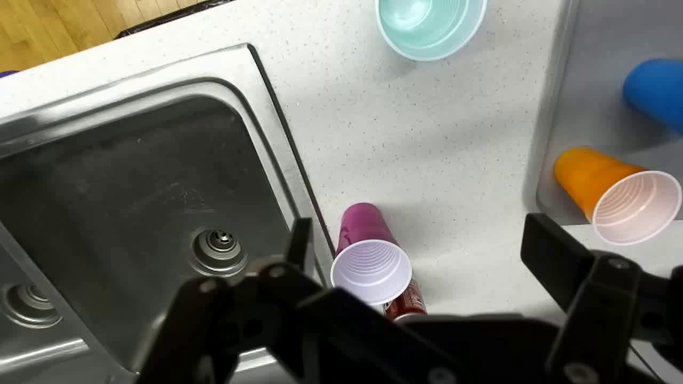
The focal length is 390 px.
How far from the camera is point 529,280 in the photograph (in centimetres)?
61.3

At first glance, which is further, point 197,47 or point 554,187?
point 554,187

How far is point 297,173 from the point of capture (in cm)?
50.5

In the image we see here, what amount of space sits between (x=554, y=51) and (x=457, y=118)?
13.2cm

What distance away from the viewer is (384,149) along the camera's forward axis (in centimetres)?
50.1

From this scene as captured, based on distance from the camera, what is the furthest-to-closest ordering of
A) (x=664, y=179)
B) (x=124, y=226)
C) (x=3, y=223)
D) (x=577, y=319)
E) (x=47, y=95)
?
1. (x=124, y=226)
2. (x=3, y=223)
3. (x=47, y=95)
4. (x=664, y=179)
5. (x=577, y=319)

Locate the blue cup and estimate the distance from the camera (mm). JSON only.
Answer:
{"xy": [659, 93], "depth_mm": 422}

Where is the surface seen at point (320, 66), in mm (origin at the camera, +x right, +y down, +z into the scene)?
(-28, -140, 451)

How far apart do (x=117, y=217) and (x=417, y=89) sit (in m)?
0.521

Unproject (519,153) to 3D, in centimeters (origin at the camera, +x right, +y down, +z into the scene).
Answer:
(23.0, -4.5, 51.4)

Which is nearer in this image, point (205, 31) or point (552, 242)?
point (552, 242)

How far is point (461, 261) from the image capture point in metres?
0.589

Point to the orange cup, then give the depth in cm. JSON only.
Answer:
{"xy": [592, 178], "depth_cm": 44.5}

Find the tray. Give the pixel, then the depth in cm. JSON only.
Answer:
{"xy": [589, 70], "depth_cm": 46.6}

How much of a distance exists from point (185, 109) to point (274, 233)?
26.7cm

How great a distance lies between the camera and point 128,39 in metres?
0.428

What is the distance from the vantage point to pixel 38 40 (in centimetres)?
138.2

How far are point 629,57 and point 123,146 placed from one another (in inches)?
26.60

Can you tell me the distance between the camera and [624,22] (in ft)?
1.457

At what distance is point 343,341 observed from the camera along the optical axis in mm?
84
